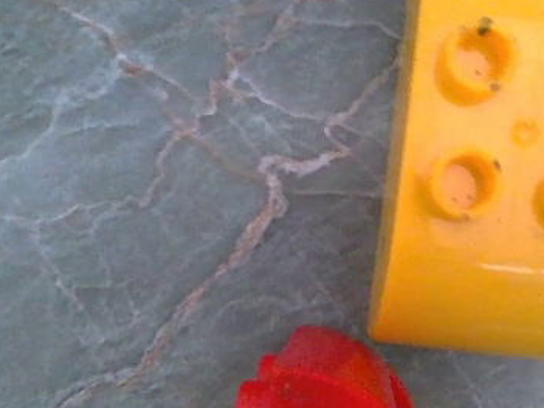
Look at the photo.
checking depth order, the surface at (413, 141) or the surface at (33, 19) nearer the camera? surface at (413, 141)
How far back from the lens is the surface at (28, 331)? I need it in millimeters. 100
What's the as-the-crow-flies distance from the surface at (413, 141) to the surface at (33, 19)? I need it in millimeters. 64
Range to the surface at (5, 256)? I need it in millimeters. 101
